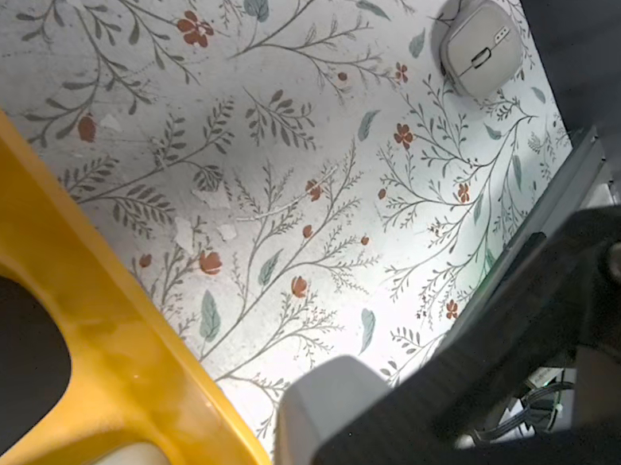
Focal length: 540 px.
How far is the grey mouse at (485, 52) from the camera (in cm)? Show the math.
Real span ≈ 6.4 cm
Opposite edges: (454, 21), (510, 77)
Span in the image = √((510 − 454)² + (77 − 21)²) = 79 px
Distance = focal length × real span / span in the image = 540 × 6.4 / 79 = 43.7 cm
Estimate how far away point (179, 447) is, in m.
0.235
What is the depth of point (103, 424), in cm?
22.5
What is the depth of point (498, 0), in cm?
50.7
